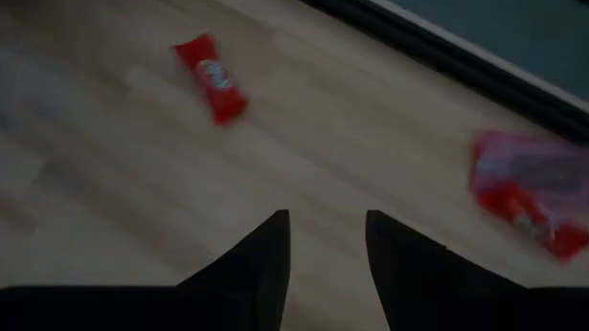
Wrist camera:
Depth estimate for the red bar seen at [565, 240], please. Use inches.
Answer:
Close to 9.7 in.
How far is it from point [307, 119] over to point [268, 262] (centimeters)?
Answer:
They're about 22.8 cm apart.
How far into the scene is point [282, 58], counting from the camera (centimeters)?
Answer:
The camera is 29.4 cm from point [282, 58].
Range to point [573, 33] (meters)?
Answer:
1.163 m.
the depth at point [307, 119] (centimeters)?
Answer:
Around 28.6 cm.
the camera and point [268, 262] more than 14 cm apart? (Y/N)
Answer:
N.
